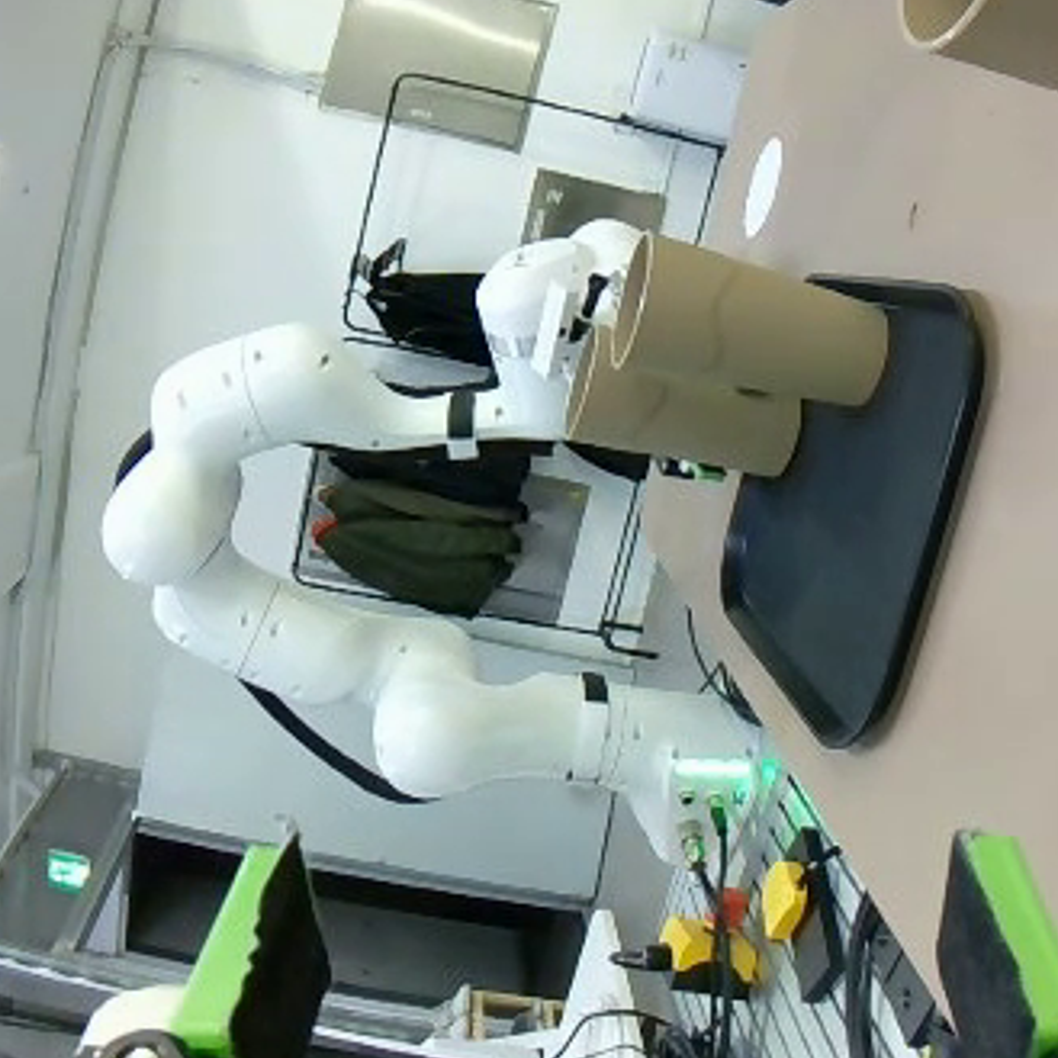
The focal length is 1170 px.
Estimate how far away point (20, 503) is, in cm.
391.8
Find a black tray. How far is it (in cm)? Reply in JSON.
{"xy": [834, 541], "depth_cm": 72.4}
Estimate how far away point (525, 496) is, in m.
4.58
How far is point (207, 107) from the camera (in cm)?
402.0
